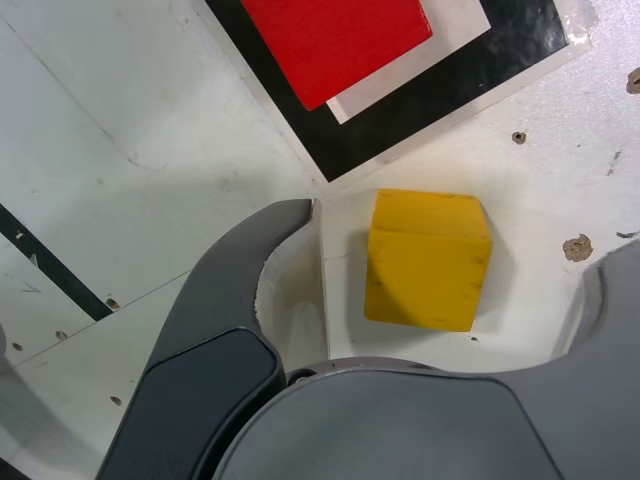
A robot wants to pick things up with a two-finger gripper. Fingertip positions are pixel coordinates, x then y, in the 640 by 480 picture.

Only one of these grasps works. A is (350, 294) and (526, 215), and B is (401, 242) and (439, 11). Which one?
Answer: A

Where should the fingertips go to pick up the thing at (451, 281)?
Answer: [[346, 237], [500, 251]]

